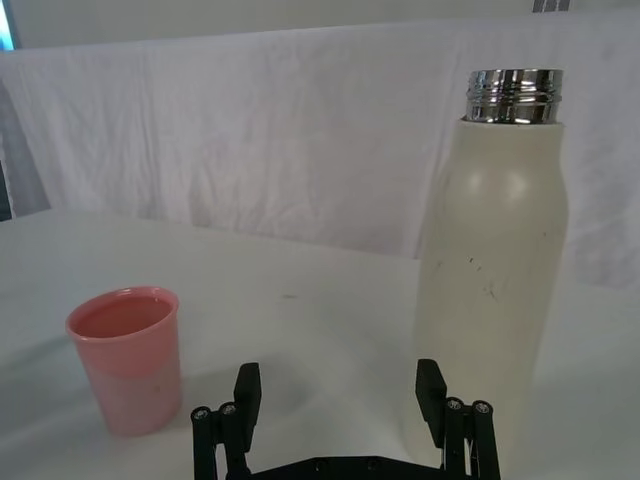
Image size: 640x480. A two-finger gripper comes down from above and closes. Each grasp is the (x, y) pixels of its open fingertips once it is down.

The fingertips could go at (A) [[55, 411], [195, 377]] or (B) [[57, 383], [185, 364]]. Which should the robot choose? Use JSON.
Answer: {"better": "B", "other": "slips"}

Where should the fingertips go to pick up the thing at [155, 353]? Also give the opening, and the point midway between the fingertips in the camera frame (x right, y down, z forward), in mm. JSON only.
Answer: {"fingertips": [[56, 369], [198, 329]], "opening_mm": 89, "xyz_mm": [-130, 69, 267]}

